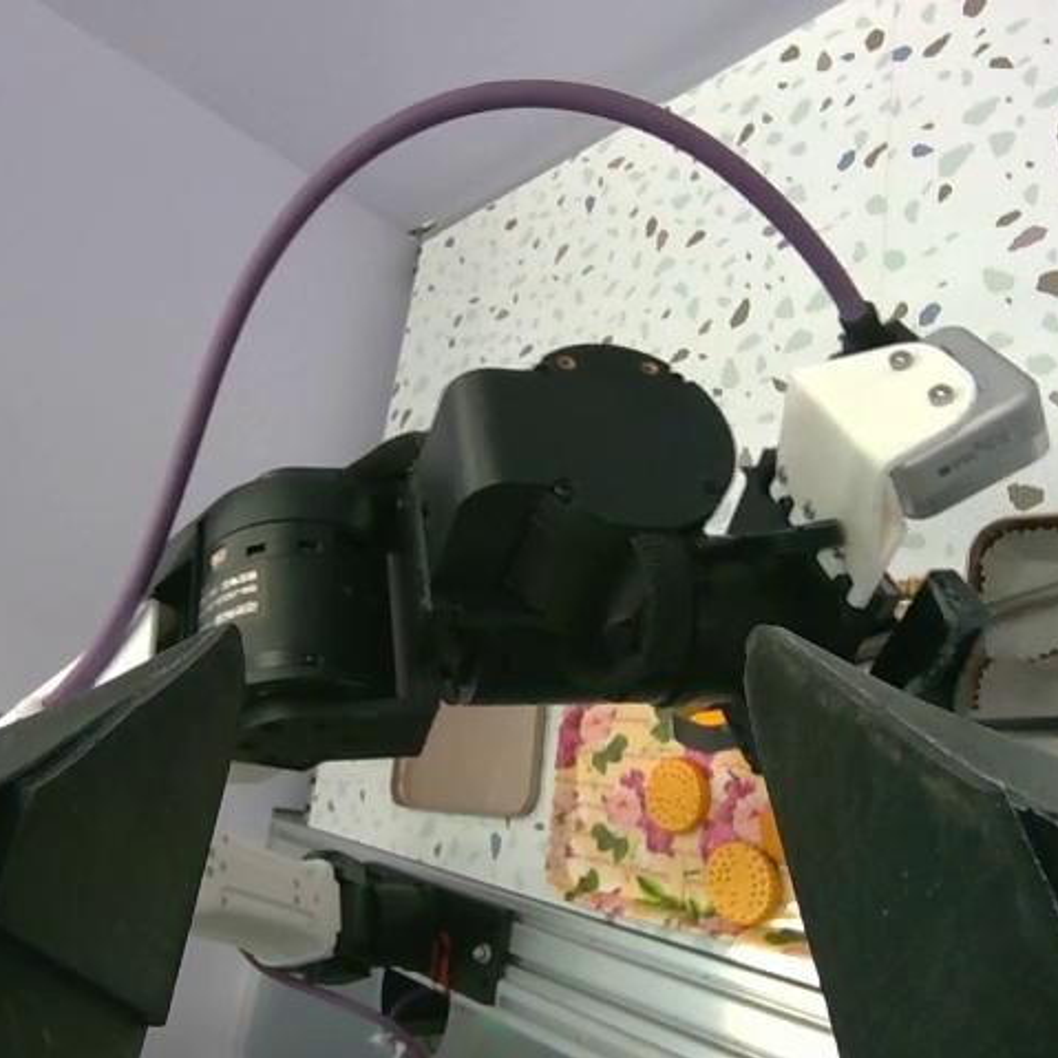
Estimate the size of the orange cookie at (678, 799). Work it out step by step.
Actual size ≈ 4.6 cm
Endpoints: (678, 758), (678, 831)
Size in the image = 831 - 758 = 73 px
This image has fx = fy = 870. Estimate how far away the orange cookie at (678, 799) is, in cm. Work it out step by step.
Distance from the camera = focal length × actual size / size in the image = 870 × 4.6 / 73 = 54.8 cm
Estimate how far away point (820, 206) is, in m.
0.632
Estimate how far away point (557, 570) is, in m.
0.210
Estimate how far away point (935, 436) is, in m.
0.217
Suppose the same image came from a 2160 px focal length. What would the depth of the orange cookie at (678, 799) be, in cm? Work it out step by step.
Distance from the camera = focal length × actual size / size in the image = 2160 × 4.6 / 73 = 136.1 cm
